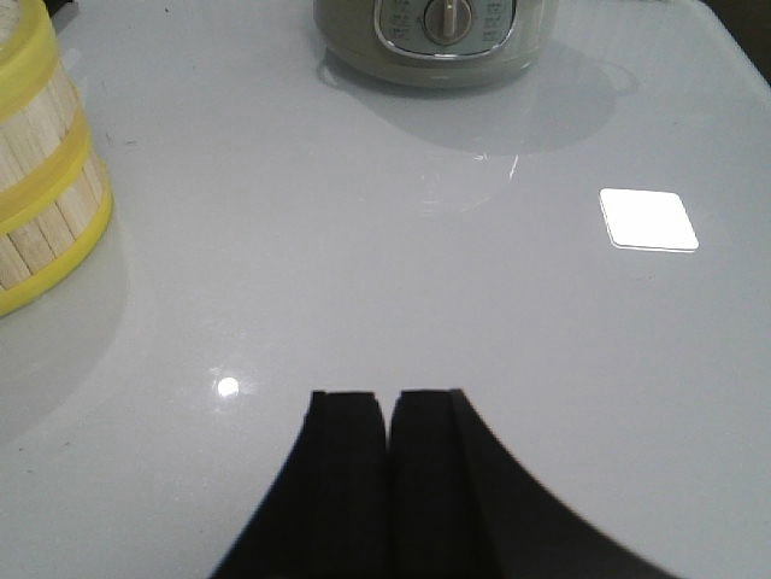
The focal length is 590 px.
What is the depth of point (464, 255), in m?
0.424
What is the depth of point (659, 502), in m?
0.312
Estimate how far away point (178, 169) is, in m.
0.491
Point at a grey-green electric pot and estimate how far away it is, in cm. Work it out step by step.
Location: (422, 42)
Endpoints: (328, 43), (542, 43)
Size in the image = 542 − 328 = 214 px
True size ≈ 20.4 cm
Distance from the camera = focal length × true size / size in the image = 590 × 20.4 / 214 = 56.2 cm
